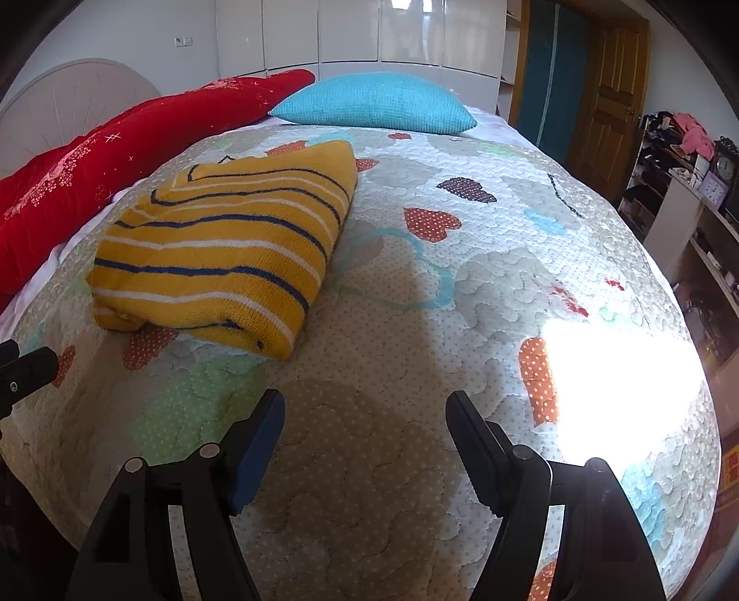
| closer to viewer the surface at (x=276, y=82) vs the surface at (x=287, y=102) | the surface at (x=287, y=102) |
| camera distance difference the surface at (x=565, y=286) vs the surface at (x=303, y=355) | 4.0 cm |
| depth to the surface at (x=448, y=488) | 11.0 cm |
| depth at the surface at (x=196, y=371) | 14.7 cm |
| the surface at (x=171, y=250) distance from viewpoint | 15.3 cm |
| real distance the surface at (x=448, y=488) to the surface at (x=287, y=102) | 66.7 cm |
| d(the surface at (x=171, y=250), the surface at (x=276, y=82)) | 98.2 cm |
